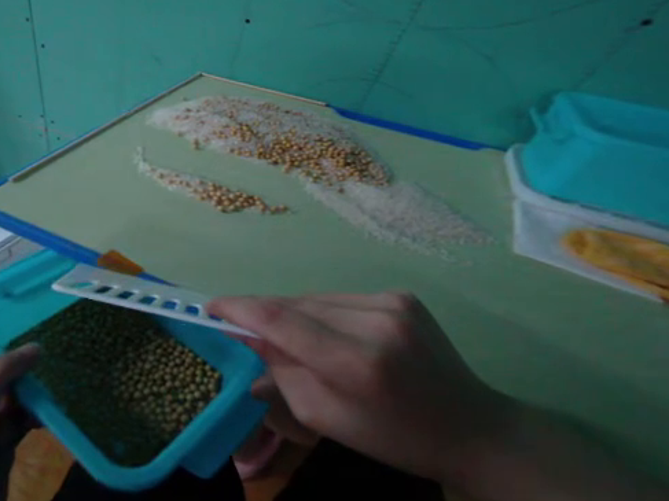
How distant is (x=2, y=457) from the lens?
252mm

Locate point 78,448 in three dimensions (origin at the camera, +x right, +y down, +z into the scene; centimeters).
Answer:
(-13.8, 14.2, 24.8)

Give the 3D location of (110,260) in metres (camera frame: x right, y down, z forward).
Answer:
(-0.165, 0.017, 0.310)

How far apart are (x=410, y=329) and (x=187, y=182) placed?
0.853 ft

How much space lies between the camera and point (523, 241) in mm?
481

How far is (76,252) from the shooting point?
307mm

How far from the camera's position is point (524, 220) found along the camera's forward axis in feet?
1.678

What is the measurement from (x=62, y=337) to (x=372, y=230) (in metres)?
0.301

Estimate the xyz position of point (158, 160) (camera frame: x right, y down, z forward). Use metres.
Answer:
(-0.173, -0.114, 0.404)

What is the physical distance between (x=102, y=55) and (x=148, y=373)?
64.0 centimetres

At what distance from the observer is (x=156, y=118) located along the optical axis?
0.453 m

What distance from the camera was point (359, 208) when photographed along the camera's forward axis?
17.50 inches

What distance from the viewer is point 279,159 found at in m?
0.463

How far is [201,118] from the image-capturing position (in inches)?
18.05

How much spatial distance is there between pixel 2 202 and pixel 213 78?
1.354 feet

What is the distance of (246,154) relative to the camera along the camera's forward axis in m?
0.450
